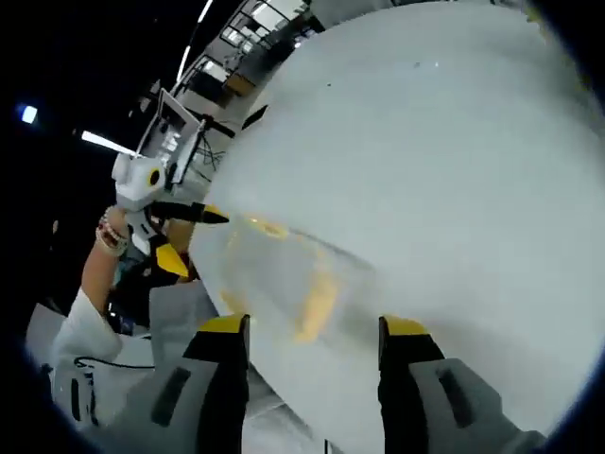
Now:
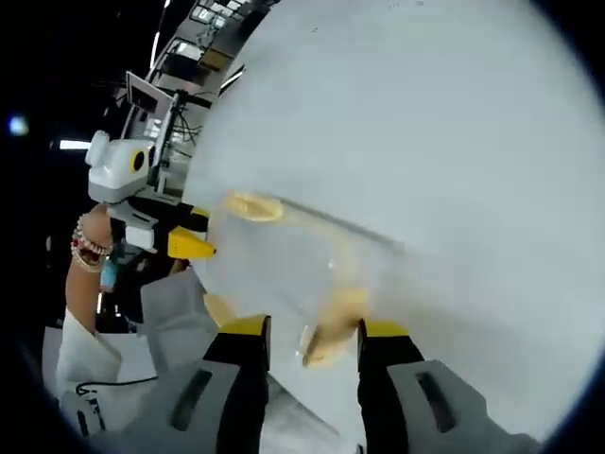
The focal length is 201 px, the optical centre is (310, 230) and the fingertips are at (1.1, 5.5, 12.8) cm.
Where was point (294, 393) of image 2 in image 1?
[279, 394]
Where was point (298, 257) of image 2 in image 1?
[293, 270]
